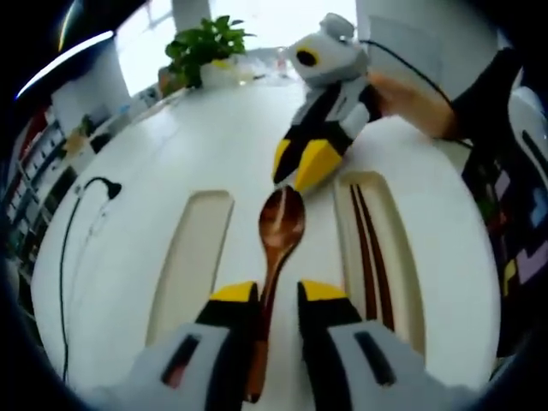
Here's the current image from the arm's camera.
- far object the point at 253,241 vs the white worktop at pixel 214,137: The white worktop at pixel 214,137.
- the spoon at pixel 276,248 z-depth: 13.9 centimeters.
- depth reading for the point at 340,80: 15.2 centimeters.
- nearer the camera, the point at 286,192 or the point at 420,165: The point at 286,192.
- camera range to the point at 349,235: 14.6 centimeters.
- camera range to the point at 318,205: 17.2 centimeters.
